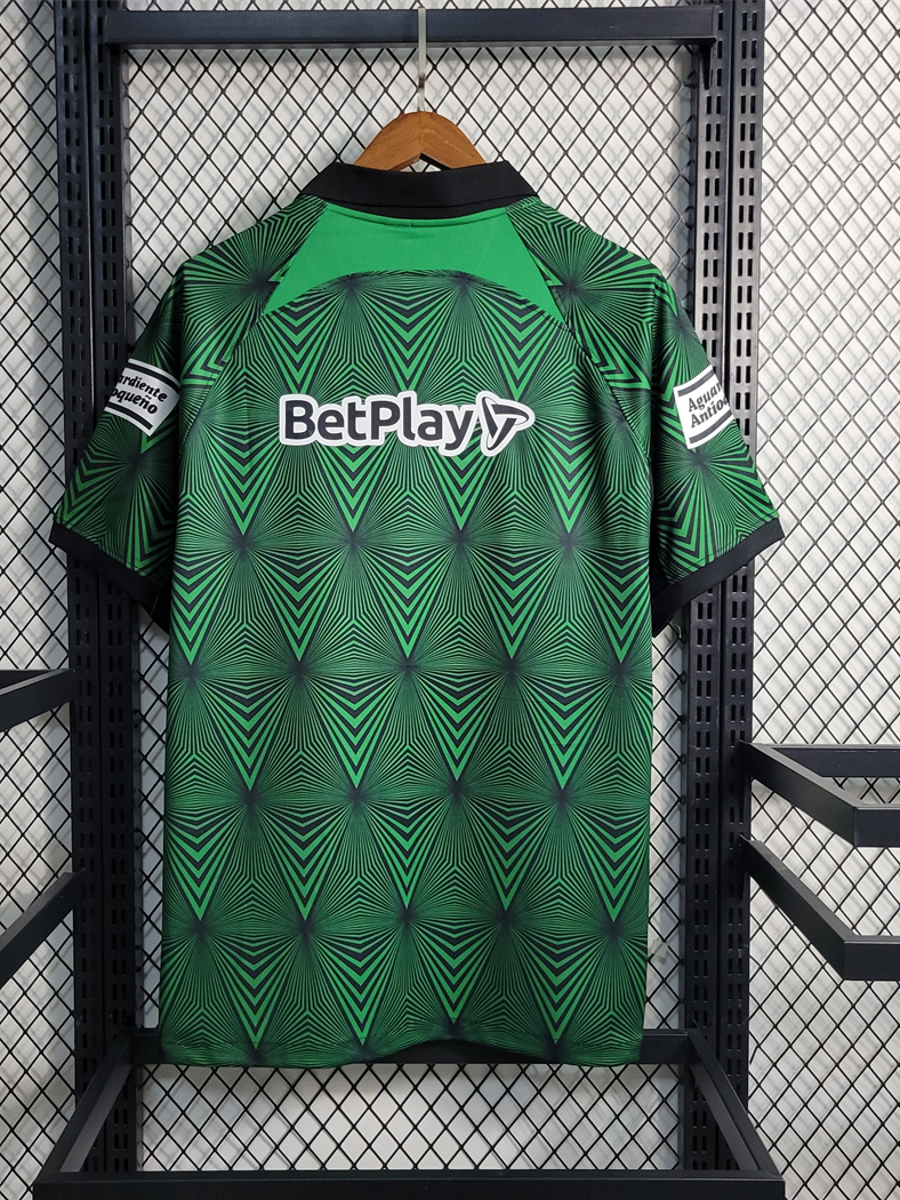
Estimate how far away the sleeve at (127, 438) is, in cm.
112.5
